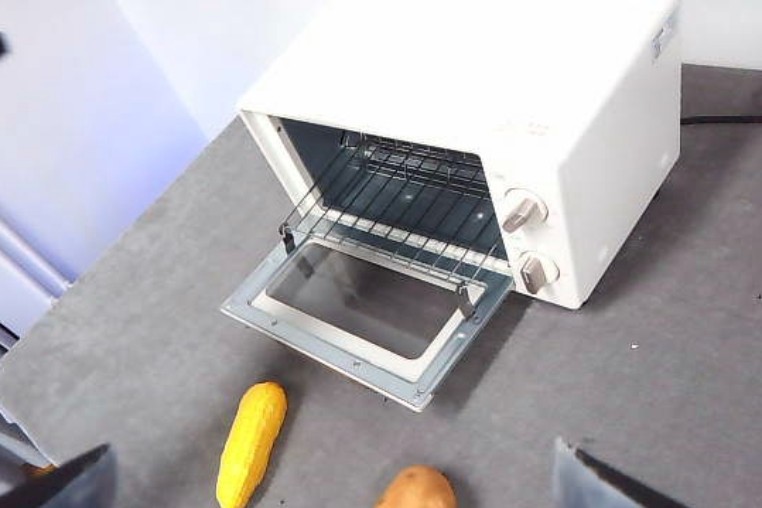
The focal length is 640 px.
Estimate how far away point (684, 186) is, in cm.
63.4
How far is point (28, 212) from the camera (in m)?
1.439
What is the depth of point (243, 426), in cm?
61.9
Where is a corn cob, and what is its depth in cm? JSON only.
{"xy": [263, 403], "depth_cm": 62.8}
